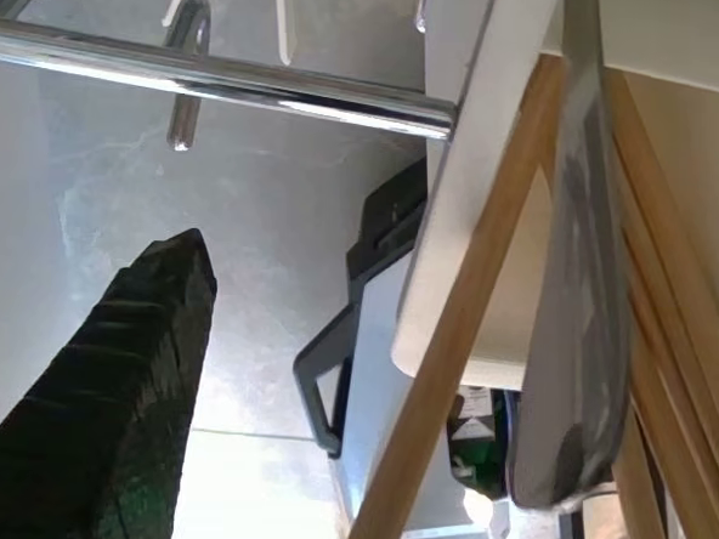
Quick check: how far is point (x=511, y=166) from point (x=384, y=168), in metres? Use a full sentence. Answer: The segment joining point (x=511, y=166) and point (x=384, y=168) has a length of 0.70 metres.
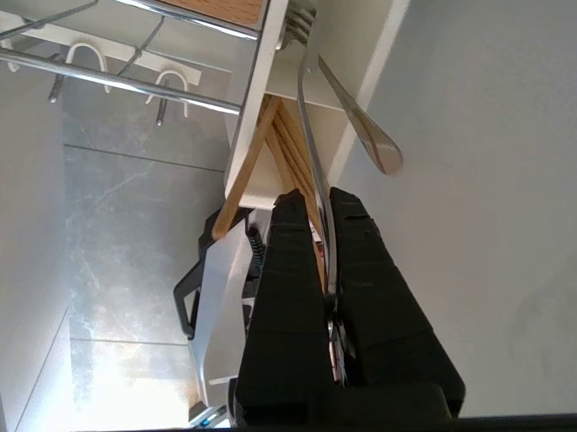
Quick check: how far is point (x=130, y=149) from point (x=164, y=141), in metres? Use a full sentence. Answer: The segment joining point (x=130, y=149) and point (x=164, y=141) has a length of 0.07 metres.
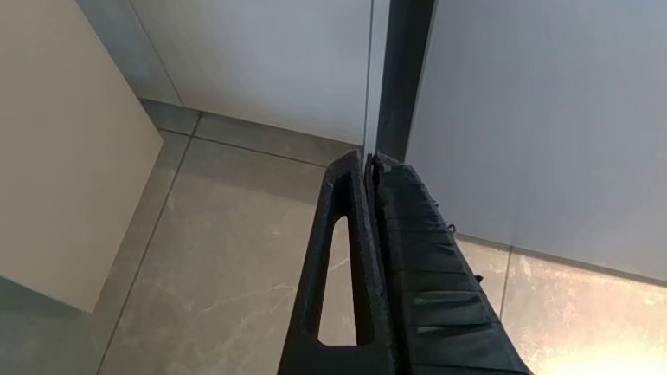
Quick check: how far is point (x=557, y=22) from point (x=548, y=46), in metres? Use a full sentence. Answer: The segment joining point (x=557, y=22) and point (x=548, y=46) has a length of 0.03 metres.
